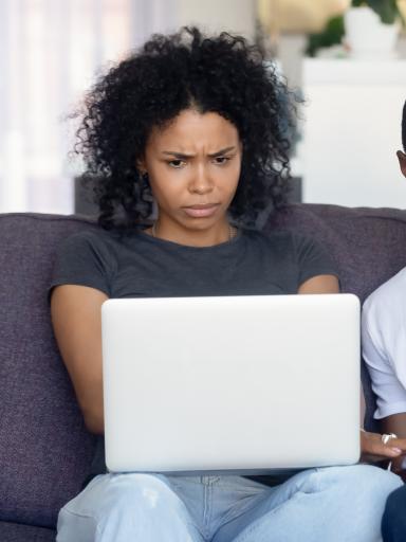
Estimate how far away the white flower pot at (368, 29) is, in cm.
703.9
